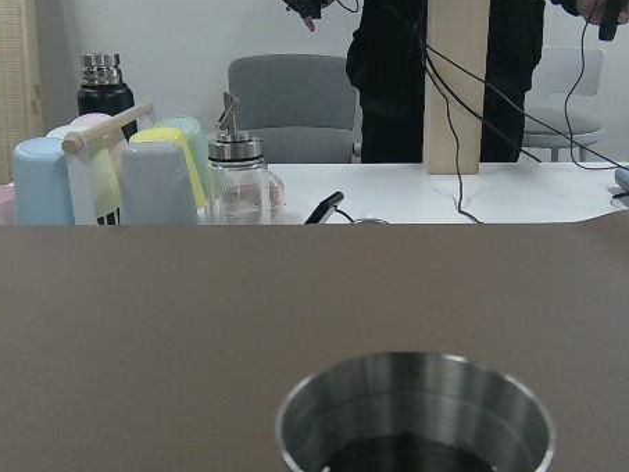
the spot at pixel column 328, row 92 camera range (cm)	225
the spot at pixel column 86, row 328 depth value (cm)	40
the spot at pixel column 4, row 292 depth value (cm)	45
closer to camera (the spot at pixel column 243, row 451 vs the spot at pixel column 421, row 460)	spot at pixel column 421, row 460
measured distance the spot at pixel column 567, row 276 to the spot at pixel column 243, row 451 (cm)	28
point-to-point distance the spot at pixel column 4, row 292–the spot at pixel column 86, row 328 (cm)	9
measured depth of the spot at pixel column 567, row 276 (cm)	45
